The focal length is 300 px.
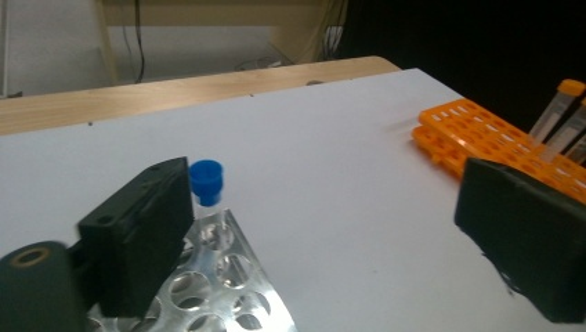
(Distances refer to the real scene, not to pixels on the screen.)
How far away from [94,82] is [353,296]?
1.77 m

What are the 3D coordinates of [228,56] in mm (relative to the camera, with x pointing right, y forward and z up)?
(-406, 1898, 698)

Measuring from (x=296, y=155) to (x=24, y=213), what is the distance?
0.827ft

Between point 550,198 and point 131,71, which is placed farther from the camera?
point 131,71

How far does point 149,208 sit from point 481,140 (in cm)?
39.9

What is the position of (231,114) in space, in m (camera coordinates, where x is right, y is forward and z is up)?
(-0.079, 0.387, 0.067)

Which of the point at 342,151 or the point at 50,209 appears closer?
the point at 50,209

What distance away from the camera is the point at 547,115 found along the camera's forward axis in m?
0.36

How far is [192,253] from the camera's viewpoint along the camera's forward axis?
160 mm

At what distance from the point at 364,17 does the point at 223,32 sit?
45.66 inches

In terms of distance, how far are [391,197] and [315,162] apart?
0.09m

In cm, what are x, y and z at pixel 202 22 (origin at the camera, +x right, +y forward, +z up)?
(-44.5, 147.0, 70.6)

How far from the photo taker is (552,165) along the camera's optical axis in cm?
35.2

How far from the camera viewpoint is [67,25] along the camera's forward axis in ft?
6.34

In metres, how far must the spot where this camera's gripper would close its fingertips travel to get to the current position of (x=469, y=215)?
0.05

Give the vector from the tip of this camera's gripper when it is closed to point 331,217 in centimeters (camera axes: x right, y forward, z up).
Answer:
(2.8, 18.1, -4.3)

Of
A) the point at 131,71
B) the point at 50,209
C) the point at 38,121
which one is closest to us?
the point at 50,209

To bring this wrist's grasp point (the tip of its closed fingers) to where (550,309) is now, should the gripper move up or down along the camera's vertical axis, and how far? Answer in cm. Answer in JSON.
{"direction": "down", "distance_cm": 2.4}

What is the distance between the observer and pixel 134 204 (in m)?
0.07

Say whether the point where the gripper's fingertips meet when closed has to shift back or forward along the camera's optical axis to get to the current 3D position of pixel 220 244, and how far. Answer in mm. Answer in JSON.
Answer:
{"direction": "forward", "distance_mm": 56}

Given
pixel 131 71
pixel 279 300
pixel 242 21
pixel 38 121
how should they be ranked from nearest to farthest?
pixel 279 300 → pixel 38 121 → pixel 131 71 → pixel 242 21

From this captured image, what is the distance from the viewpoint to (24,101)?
0.36m

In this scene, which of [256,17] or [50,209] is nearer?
[50,209]

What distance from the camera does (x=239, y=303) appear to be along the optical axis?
149mm

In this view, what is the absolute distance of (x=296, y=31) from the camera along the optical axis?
1923mm

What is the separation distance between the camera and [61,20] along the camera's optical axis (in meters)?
1.98

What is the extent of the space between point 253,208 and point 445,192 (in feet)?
0.76
